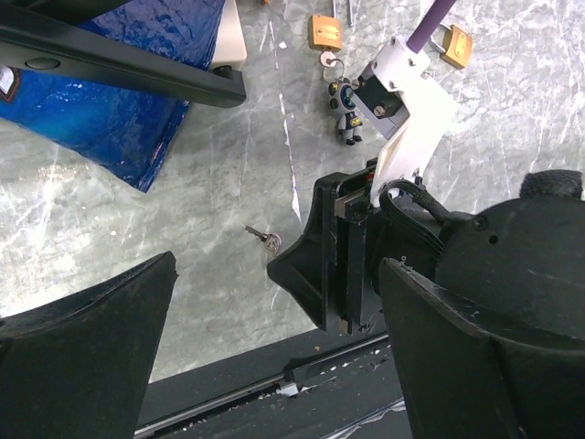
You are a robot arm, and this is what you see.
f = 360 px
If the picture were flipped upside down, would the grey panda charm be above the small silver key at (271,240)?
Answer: No.
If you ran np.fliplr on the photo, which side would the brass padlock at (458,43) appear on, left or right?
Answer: Left.
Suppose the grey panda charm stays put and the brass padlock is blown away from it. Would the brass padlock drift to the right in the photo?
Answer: Yes.
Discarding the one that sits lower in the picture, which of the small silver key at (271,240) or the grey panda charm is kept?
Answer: The grey panda charm.
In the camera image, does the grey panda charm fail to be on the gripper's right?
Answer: No.
